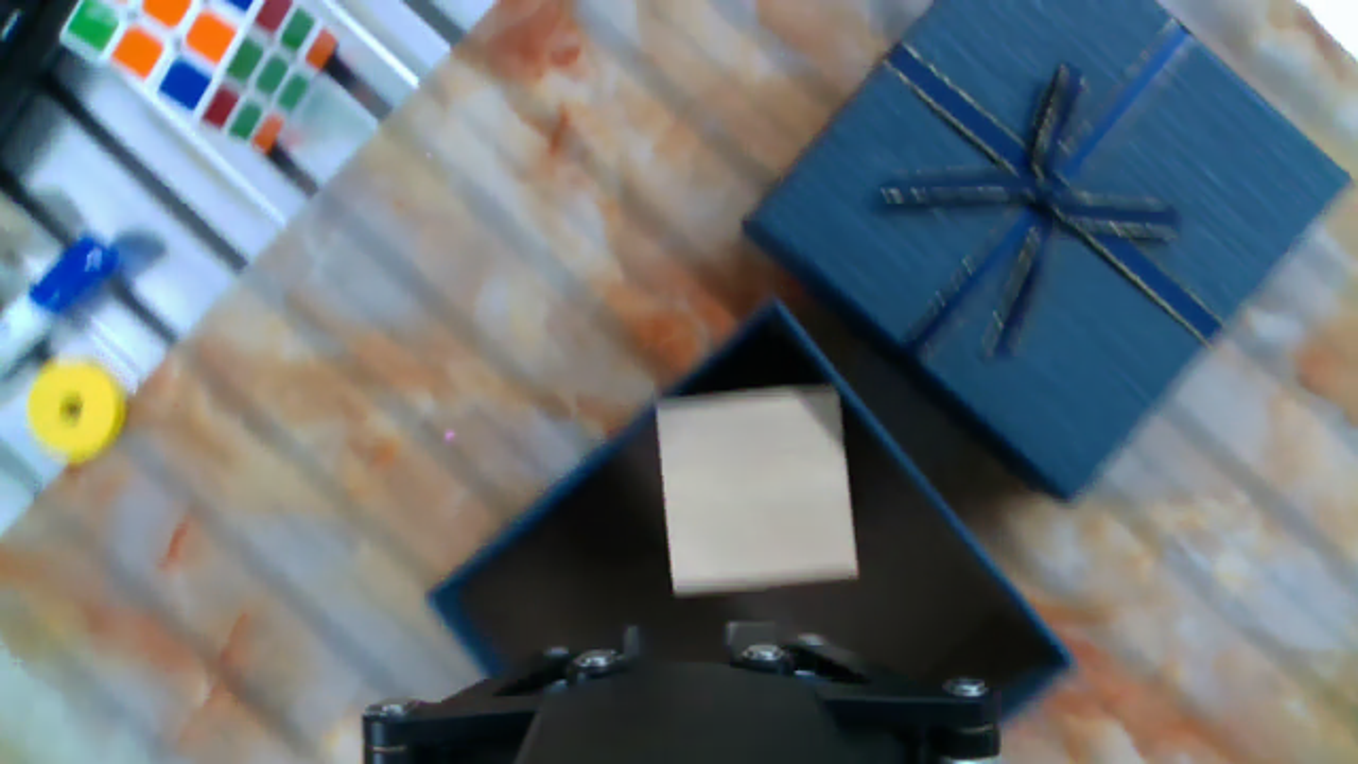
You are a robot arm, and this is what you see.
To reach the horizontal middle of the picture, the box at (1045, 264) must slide left.
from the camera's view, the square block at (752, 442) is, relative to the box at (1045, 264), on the left.
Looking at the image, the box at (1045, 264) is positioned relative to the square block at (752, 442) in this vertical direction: up.
